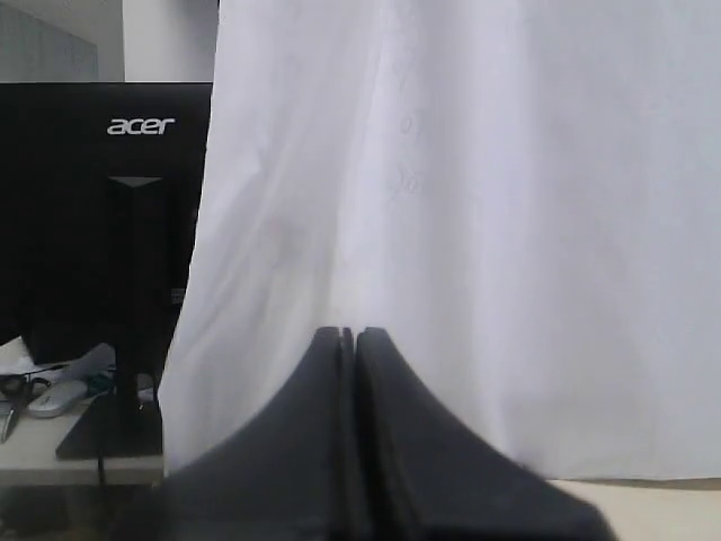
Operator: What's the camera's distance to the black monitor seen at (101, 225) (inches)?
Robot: I'd say 38.1 inches.
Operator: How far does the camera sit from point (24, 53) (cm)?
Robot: It's roughly 257.9 centimetres from the lens.
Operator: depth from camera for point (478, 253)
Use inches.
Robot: Depth: 28.1 inches.
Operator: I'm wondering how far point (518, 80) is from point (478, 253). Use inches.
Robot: It's about 8.5 inches.
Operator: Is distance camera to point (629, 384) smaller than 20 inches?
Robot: No
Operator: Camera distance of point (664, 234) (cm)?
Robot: Roughly 69.8 centimetres from the viewpoint.
